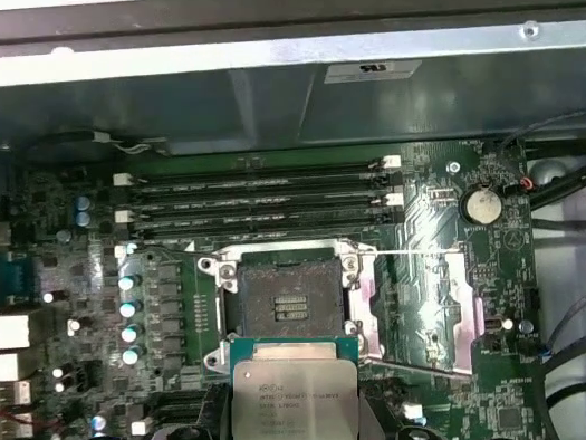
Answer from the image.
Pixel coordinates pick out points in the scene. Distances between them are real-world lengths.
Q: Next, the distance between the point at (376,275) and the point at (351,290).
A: Measured in 3D, the distance from the point at (376,275) to the point at (351,290) is 1.9 centimeters.
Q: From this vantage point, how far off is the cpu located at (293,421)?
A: Relative to the camera, the cpu located at (293,421) sits at a depth of 14.9 centimeters.
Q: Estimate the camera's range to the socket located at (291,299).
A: The socket located at (291,299) is at a depth of 25.1 centimeters.
